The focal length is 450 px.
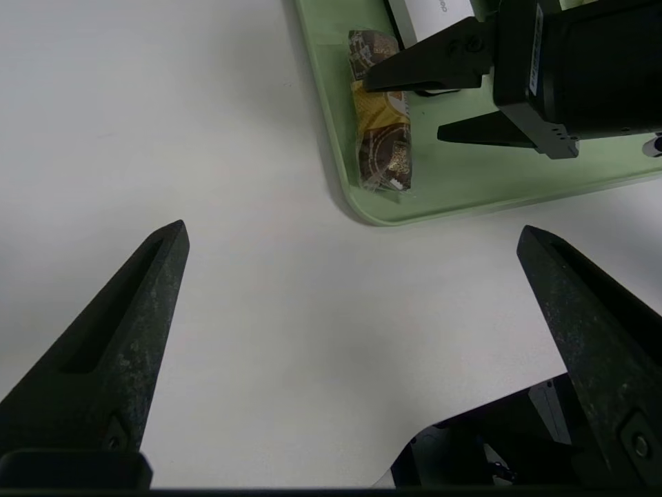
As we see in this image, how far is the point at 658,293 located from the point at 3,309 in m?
0.515

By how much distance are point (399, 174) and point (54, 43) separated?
235 mm

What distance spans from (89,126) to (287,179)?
12.9cm

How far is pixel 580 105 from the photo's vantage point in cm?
21.4

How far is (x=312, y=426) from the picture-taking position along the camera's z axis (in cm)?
28.6

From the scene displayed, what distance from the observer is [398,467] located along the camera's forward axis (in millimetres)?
312

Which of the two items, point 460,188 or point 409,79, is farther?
point 460,188

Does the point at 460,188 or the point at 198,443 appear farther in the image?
the point at 460,188

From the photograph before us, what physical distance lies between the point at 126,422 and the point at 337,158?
0.852 feet

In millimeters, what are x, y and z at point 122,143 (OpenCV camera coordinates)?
(-132, -66, 275)

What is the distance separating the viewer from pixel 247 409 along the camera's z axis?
274mm

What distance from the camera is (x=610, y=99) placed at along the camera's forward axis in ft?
0.676

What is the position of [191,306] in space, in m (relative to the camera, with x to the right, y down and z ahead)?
(-0.087, 0.036, 0.273)

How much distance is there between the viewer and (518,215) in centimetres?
37.4

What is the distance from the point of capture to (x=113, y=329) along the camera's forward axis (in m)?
0.085

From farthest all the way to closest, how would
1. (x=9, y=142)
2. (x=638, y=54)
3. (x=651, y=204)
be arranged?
(x=651, y=204) → (x=9, y=142) → (x=638, y=54)

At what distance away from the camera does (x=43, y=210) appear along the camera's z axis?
9.99 inches
